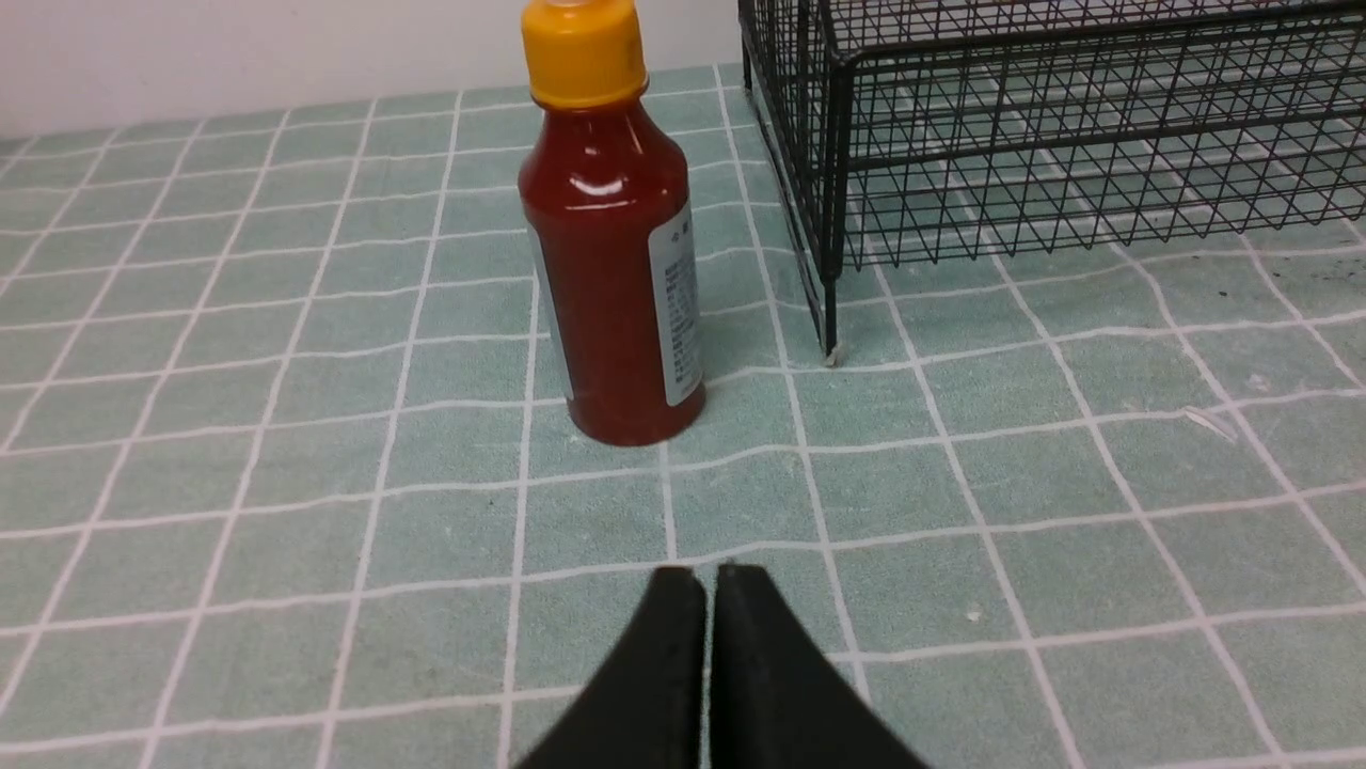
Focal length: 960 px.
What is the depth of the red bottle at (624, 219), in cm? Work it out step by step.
Physical size: about 4.6 cm
Opposite edges: (529, 227), (691, 215)
Size in pixels = sqrt((691 - 529)^2 + (227 - 215)^2) = 162 px
Distance from the camera = focal length * physical size / size in pixels = 960 * 4.6 / 162 = 27.3 cm
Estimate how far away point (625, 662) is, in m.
0.09
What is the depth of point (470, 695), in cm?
26.0
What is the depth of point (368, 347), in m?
0.38
